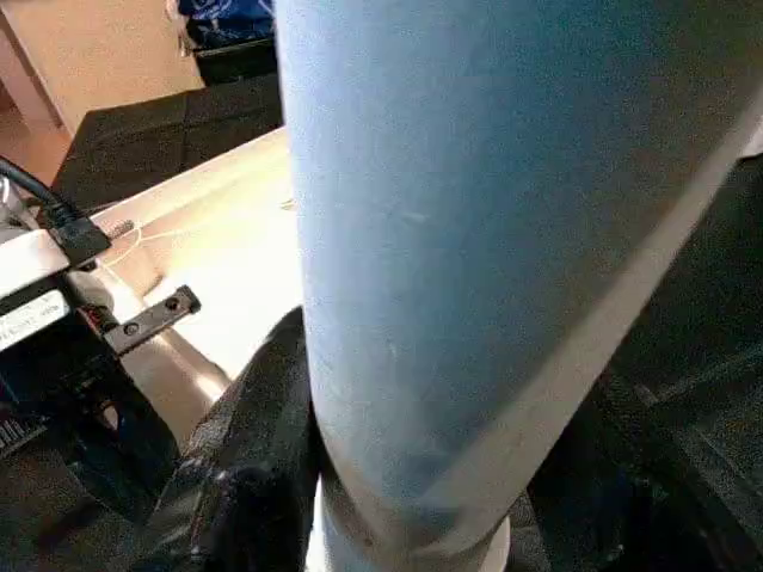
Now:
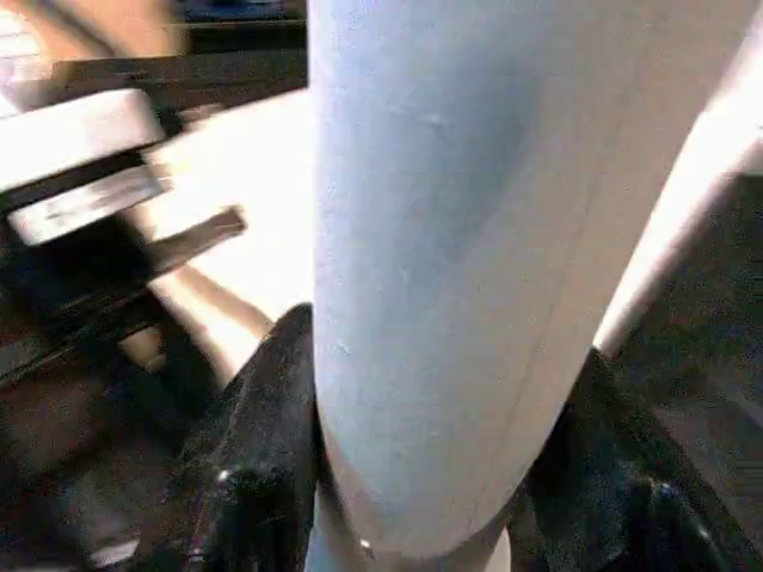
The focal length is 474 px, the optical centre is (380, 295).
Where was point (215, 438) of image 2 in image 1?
on the gripper
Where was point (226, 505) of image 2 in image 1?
on the gripper
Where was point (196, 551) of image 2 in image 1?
on the gripper
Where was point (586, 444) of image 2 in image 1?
on the gripper
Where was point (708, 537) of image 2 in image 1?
on the gripper
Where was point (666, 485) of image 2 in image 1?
on the gripper
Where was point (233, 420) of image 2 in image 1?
on the gripper
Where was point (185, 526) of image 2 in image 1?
on the gripper
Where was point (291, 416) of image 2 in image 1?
on the gripper
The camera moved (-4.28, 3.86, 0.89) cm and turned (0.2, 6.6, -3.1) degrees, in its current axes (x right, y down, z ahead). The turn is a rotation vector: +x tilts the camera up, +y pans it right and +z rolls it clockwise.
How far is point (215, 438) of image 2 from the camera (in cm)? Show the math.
Same point in image 1: it moves with the camera, so can't triangulate
Depth by eye ~ 6.3 cm
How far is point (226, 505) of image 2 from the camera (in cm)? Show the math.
Same point in image 1: it moves with the camera, so can't triangulate
Depth by eye ~ 5.5 cm
